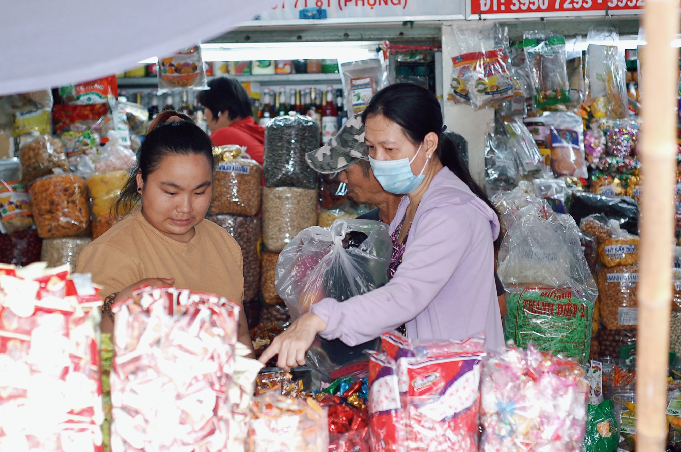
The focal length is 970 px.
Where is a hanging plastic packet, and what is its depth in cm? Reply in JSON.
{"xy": [480, 66], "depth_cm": 304.2}
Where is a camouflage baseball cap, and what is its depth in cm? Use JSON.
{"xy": [340, 148], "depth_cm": 255.9}
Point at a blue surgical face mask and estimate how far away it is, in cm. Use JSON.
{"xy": [397, 174], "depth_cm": 205.8}
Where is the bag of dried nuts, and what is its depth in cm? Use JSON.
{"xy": [236, 182], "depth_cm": 280.9}
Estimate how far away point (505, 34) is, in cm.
306.6
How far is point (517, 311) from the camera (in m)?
2.67
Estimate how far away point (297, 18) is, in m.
3.06
